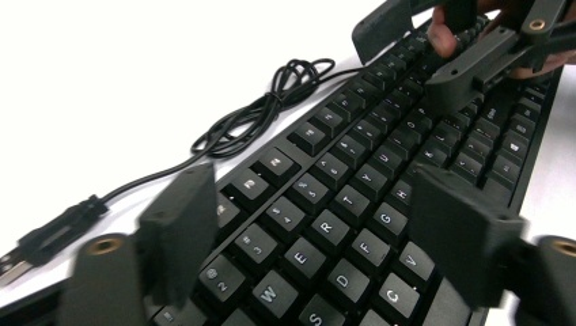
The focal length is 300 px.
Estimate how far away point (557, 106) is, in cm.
25.1
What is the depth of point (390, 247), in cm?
13.3
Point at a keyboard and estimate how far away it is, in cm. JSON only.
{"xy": [317, 262], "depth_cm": 12.2}
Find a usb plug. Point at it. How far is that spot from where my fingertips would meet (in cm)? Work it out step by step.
Where the fingertips would meet: at (313, 182), depth: about 11.4 cm
Usb plug: at (50, 238), depth: about 12.4 cm
Forward = object depth - fingertip depth = 12.4 - 11.4 = 1.0 cm
Right of the fingertips: about -11.0 cm
Down from the fingertips: about 2.5 cm
Distance = sqrt(forward^2 + right^2 + down^2) = sqrt(1.0^2 + (-11.0)^2 + 2.5^2) = 11.3 cm
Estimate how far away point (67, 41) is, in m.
0.22
